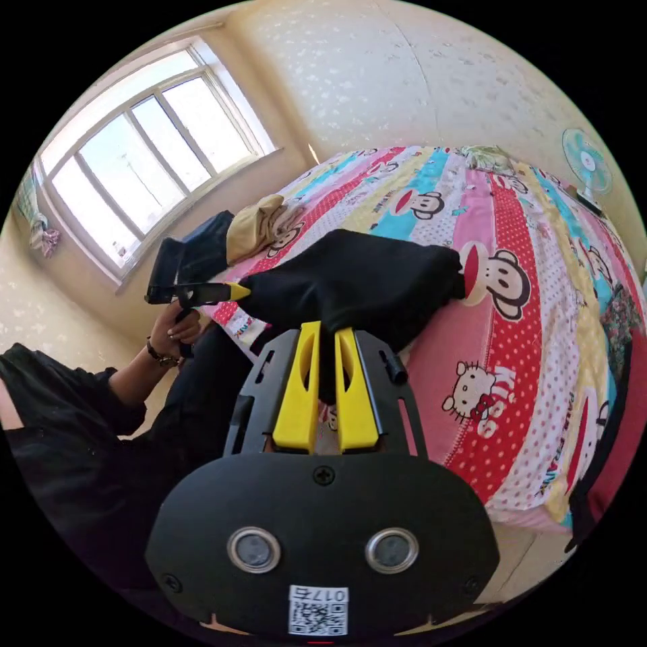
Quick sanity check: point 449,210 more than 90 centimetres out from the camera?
no

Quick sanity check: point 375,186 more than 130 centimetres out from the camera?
no

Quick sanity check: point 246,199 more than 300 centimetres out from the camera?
no

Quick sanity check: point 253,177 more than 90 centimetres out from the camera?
yes

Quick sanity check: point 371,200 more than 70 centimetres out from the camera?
no

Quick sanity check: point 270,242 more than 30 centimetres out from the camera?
yes

